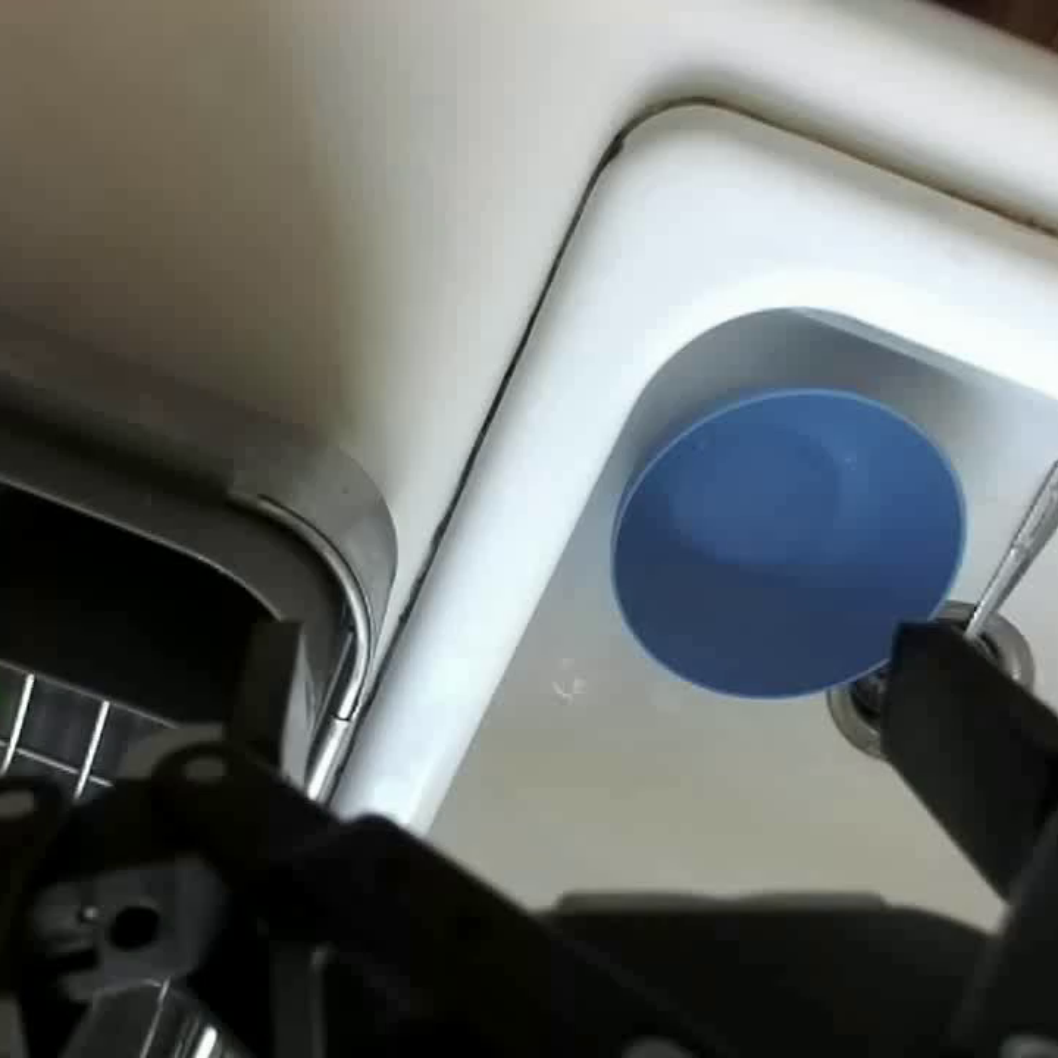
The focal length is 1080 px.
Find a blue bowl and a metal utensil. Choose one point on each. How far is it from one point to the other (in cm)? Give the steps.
Blue bowl: at (792, 544), depth: about 60.9 cm
Metal utensil: at (1033, 544), depth: about 59.1 cm
Difference across the image: about 12.5 cm
Depth difference = 60.9 - 59.1 = 1.8 cm
Total distance = sqrt(difference across the image^2 + depth difference^2) = sqrt(12.5^2 + 1.8^2) = 12.6 cm
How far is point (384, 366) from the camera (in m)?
0.402
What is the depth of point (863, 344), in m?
0.556
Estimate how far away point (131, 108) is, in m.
0.380
